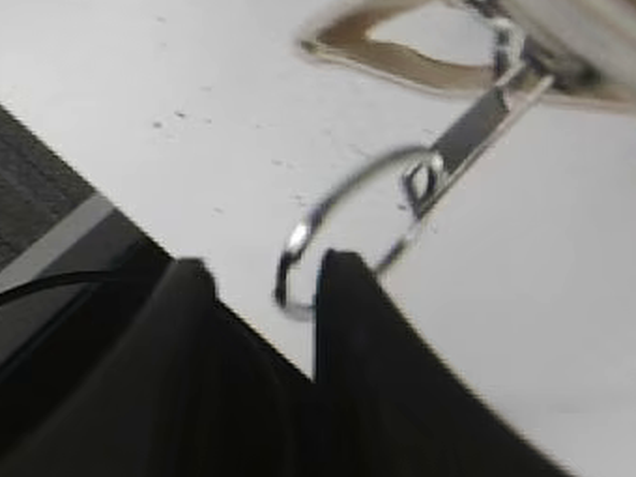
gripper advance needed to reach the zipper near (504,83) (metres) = 0.13
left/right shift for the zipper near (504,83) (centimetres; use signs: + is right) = 7
